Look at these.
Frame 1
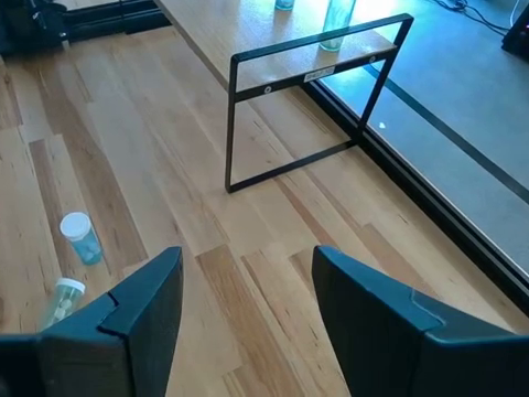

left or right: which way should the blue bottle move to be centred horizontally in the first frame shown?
Right
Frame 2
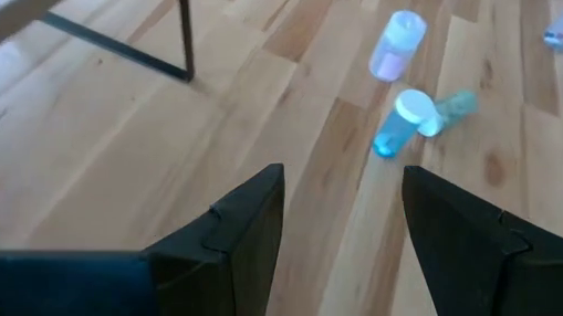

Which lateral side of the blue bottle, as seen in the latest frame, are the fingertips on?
Left
